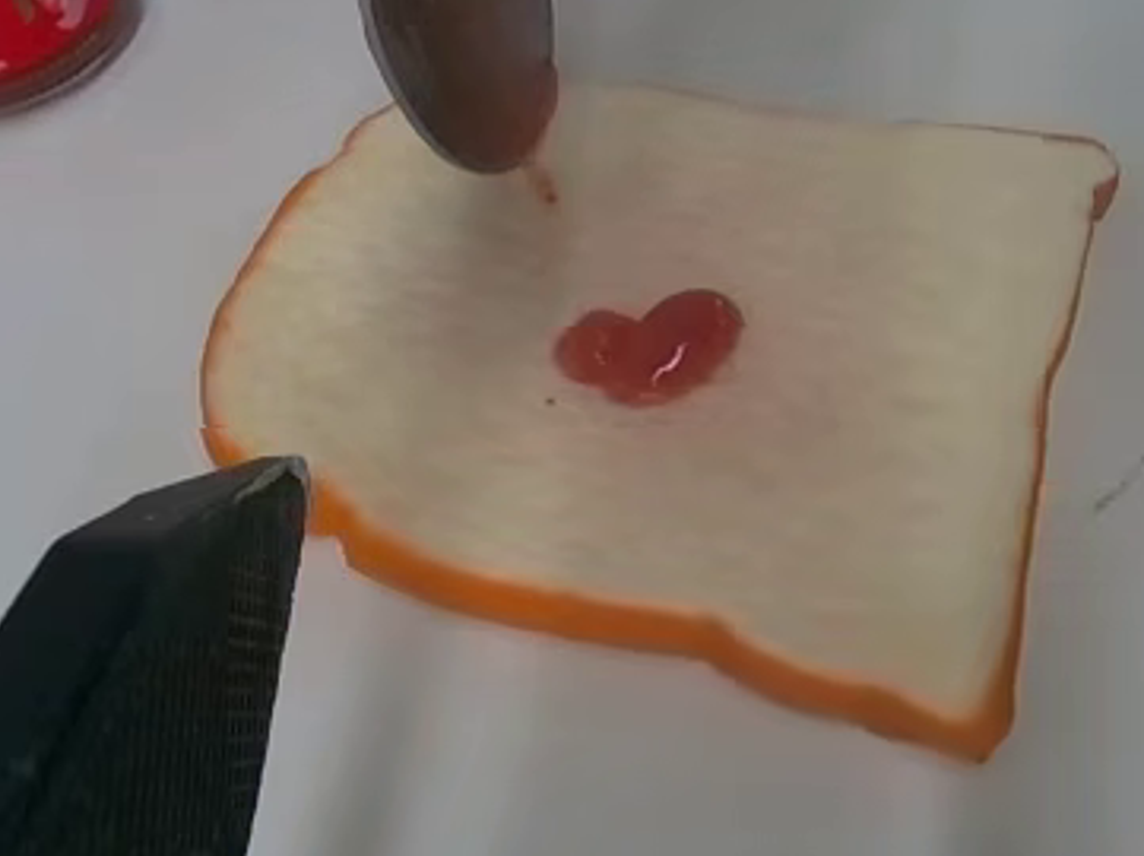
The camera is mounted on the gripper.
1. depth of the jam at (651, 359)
8 inches
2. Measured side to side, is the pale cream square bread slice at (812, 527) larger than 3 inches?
yes
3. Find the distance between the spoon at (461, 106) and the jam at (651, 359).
2 inches
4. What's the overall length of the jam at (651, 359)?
1 inch
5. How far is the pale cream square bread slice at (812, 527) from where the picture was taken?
7 inches
